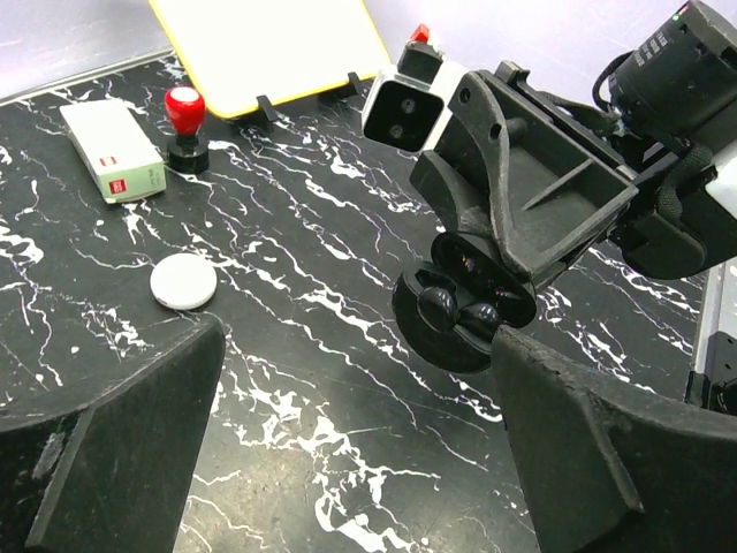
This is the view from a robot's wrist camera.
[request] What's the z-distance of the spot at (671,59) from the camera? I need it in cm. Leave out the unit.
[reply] 22.9
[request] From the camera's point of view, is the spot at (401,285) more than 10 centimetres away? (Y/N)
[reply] Y.
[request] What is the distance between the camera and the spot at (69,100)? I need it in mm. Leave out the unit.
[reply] 481
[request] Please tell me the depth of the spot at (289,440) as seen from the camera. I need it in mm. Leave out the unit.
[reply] 311
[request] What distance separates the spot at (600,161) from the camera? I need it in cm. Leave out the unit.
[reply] 19.9
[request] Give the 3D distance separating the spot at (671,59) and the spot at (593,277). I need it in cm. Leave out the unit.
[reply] 30.5
